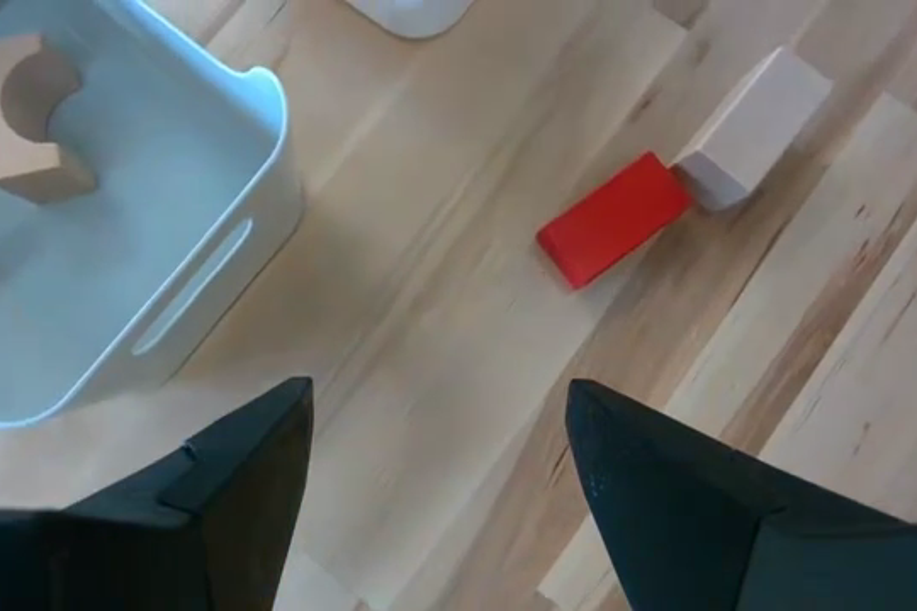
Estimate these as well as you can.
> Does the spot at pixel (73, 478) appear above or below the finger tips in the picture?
Below.
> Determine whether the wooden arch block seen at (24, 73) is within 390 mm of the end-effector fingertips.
Yep.
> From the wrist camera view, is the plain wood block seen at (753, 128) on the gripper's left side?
Nope.
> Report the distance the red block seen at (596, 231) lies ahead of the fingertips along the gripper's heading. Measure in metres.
0.136 m.
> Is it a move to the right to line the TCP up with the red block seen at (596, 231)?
Yep.
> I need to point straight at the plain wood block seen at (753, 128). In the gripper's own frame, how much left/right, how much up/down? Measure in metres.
0.134 m right, 0.050 m up.
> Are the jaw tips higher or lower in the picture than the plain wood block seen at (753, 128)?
Lower.
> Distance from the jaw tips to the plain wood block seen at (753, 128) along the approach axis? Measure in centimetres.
13.9 cm.
